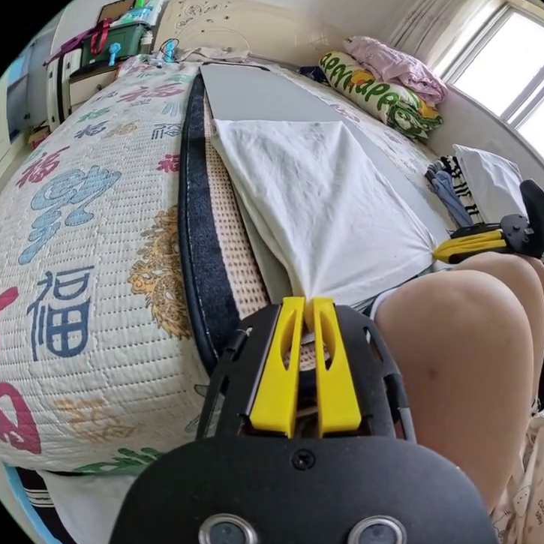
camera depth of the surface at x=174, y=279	267 millimetres
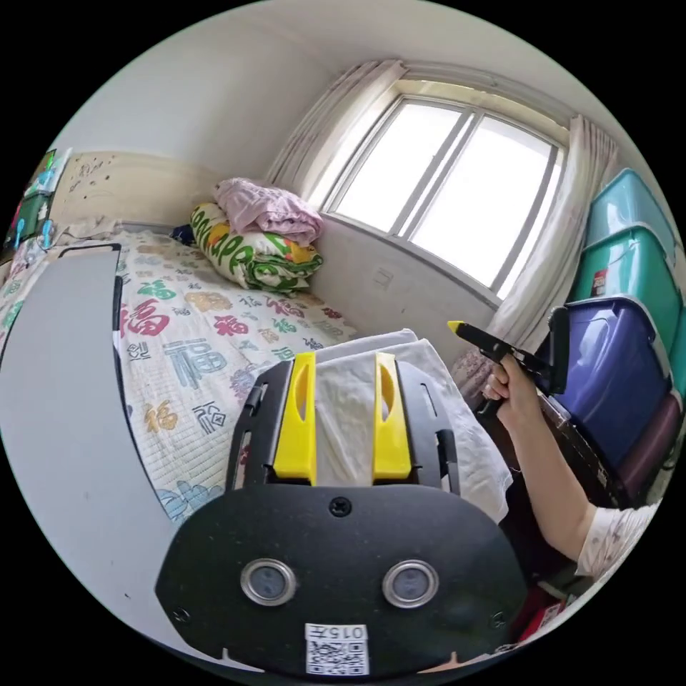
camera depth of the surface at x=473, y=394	1092 millimetres
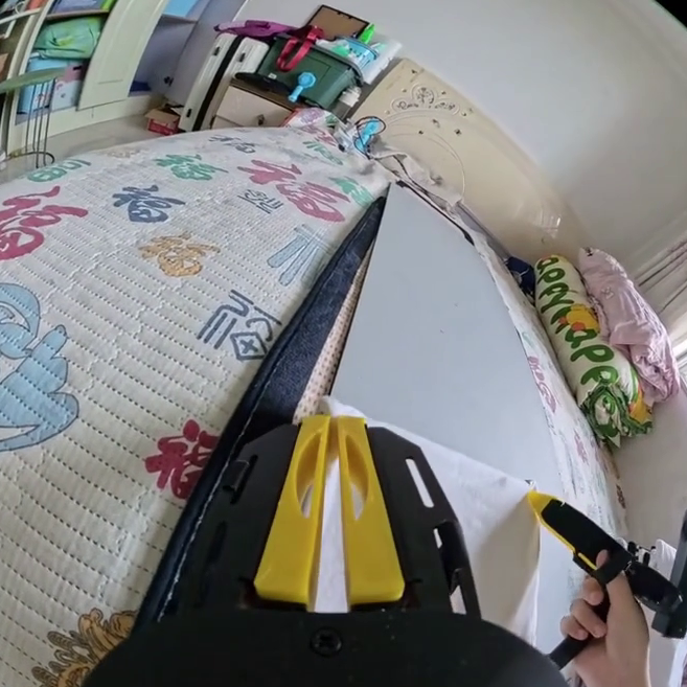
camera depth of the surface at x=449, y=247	1232 millimetres
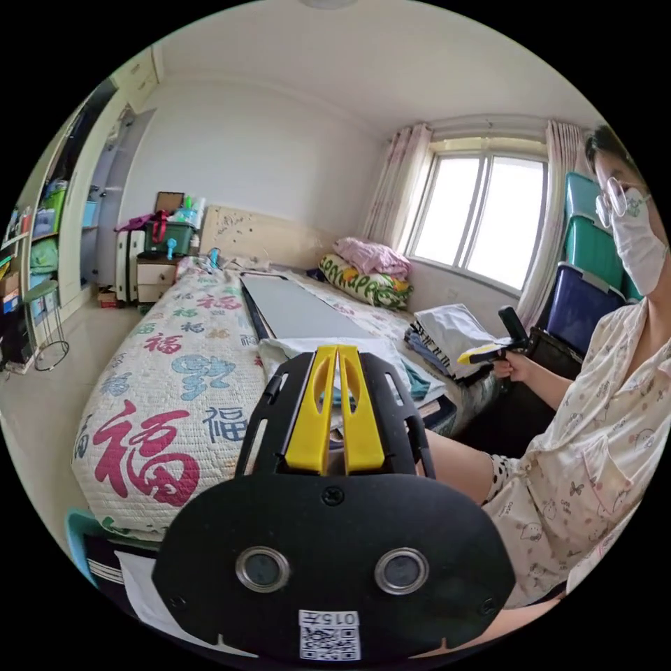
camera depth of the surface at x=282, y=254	3263 millimetres
